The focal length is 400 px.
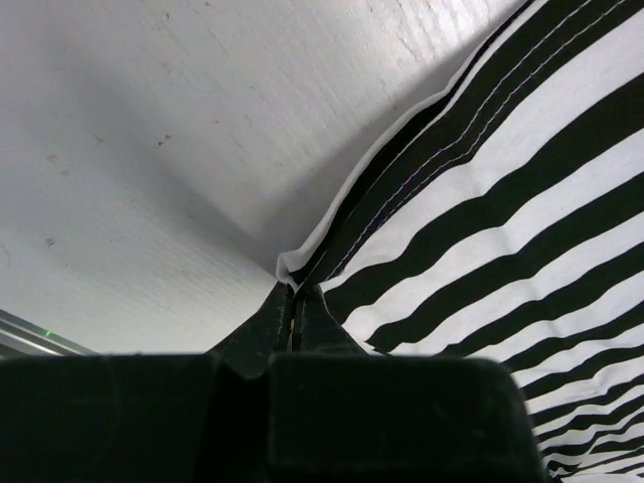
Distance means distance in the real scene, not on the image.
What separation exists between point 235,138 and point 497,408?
4.06 inches

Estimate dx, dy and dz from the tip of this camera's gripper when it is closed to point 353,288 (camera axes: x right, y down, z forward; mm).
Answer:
(21, 0, 7)

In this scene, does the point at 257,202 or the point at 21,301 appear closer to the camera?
the point at 257,202

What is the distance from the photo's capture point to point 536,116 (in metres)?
0.117

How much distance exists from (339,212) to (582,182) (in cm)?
8.4

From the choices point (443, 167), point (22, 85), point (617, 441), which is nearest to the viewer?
point (22, 85)

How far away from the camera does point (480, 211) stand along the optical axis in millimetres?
138

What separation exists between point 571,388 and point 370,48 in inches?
9.41

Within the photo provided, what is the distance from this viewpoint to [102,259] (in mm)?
143

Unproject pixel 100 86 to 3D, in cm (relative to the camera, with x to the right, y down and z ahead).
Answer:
(-5.7, -4.2, 10.3)

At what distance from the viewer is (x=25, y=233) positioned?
0.133m

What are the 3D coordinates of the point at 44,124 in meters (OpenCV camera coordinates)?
(-0.075, -0.034, 0.109)

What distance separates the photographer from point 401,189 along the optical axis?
0.129 meters

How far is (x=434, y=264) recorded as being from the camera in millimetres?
153

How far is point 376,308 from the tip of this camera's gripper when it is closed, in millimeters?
37

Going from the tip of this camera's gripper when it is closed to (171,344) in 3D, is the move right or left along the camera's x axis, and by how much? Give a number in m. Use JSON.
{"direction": "left", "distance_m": 0.060}

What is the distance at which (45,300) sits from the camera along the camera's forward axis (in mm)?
155

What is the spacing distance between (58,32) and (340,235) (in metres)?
0.096

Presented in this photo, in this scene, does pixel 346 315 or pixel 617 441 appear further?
pixel 617 441

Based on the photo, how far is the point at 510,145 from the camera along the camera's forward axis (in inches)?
4.81

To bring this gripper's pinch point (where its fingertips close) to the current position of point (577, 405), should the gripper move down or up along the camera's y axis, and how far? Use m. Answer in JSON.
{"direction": "down", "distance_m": 0.086}

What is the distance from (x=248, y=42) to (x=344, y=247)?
72 millimetres

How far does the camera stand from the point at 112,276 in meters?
0.150

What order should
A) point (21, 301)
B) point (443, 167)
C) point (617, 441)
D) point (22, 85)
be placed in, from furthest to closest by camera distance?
point (617, 441), point (21, 301), point (443, 167), point (22, 85)

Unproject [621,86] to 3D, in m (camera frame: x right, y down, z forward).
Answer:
(0.088, -0.046, 0.112)

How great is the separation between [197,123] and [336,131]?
0.132ft

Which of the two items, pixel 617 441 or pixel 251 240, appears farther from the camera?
pixel 617 441
